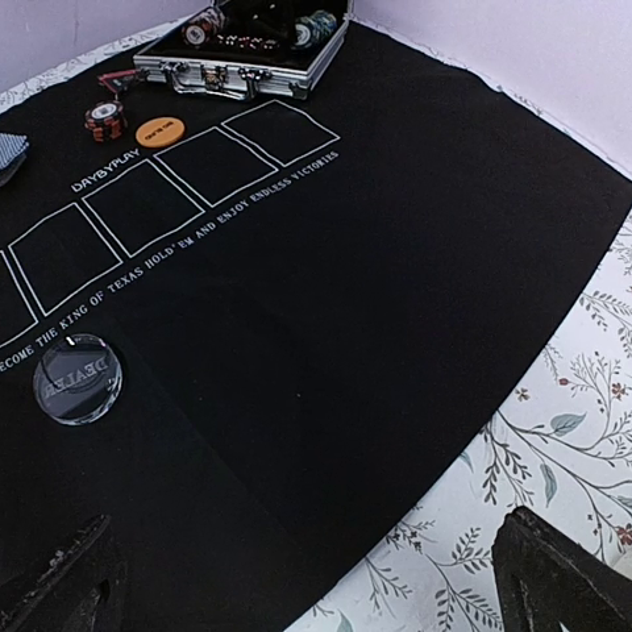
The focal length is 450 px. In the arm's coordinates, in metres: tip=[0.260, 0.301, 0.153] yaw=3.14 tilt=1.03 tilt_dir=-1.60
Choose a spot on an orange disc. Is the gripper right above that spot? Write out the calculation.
Orange disc: at (159, 132)
Going straight down, the gripper lands at: (299, 566)
Offset right in the image ≈ -0.131 m
Offset up in the image ≈ 0.361 m
Image right, in the arm's axes = (cos(yaw), sin(yaw)) = (cos(3.14), sin(3.14)) = (-1.000, 0.002)
Image up, in the arm's axes = (-sin(yaw), cos(yaw)) = (-0.002, -1.000)
Move = offset right × image right + offset up × image up = -0.131 × (-1.000, 0.002) + 0.361 × (-0.002, -1.000) = (0.130, -0.361) m
New position = tip + move = (0.260, 0.301) + (0.130, -0.361) = (0.390, -0.060) m
Length of the move = √(0.130² + (-0.361)²) = 0.384 m
Lined up (within 0.02 m)? 0.384 ≥ 0.02, so no
